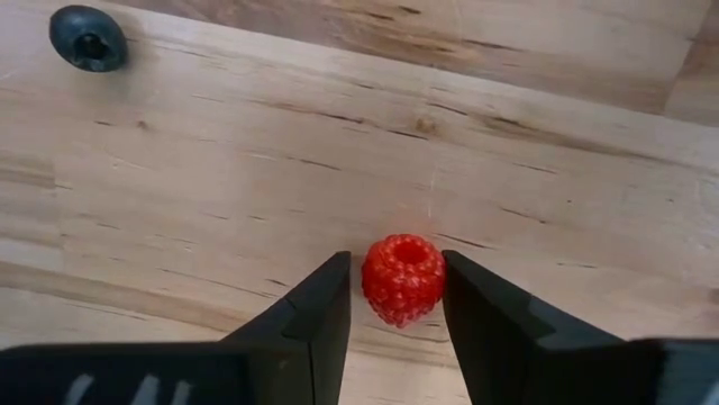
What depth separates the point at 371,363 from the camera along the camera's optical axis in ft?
0.424

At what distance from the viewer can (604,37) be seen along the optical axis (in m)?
0.090

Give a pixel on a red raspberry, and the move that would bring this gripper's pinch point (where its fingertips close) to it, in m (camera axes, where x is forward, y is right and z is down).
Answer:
(401, 277), offset (-0.014, -0.001, 0.001)

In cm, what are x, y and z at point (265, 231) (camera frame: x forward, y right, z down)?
(11.4, -3.2, 0.9)

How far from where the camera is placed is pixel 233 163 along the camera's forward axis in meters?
0.107

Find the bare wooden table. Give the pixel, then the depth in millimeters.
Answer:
(336,146), 103 millimeters

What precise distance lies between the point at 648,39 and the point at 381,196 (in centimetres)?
7.8

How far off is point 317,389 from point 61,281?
0.381ft

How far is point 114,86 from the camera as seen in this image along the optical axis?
0.331 feet

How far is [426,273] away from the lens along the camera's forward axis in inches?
3.79

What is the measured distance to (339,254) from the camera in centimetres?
10.2

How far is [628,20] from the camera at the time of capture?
0.289 feet

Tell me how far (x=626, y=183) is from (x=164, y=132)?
133 mm

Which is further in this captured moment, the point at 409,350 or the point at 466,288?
the point at 409,350

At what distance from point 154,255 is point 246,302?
34 mm

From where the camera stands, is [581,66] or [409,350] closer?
[581,66]

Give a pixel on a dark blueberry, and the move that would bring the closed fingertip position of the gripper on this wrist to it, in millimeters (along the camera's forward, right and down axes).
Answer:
[87,36], offset (-22, -78, -59)

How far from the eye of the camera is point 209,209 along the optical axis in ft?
0.368

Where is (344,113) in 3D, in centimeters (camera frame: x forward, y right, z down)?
(10.0, -0.6, -2.5)

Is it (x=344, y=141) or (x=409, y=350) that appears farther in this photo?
(x=409, y=350)
